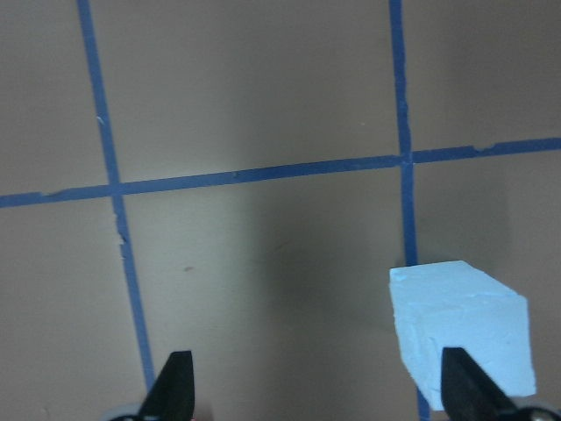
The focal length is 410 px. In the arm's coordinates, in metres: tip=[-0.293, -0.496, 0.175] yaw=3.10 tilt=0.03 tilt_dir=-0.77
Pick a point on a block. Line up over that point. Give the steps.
Block: at (449, 304)
Where the gripper would land: (303, 259)
Error right in the picture ≈ 0.086 m
Error up in the picture ≈ -0.009 m
Picture right, in the arm's axes = (cos(yaw), sin(yaw)) = (cos(3.10), sin(3.10)) = (-0.999, 0.042)
Picture up, in the arm's axes = (-sin(yaw), cos(yaw)) = (-0.042, -0.999)
Move = error right × picture right + error up × picture up = 0.086 × (-0.999, 0.042) + (-0.009) × (-0.042, -0.999) = (-0.086, 0.013) m
Goal = tip + move = (-0.293, -0.496) + (-0.086, 0.013) = (-0.379, -0.483) m
Length of the move = √((-0.086)² + 0.013²) = 0.087 m
Already lined up (within 0.02 m)? 0.087 ≥ 0.02, so no
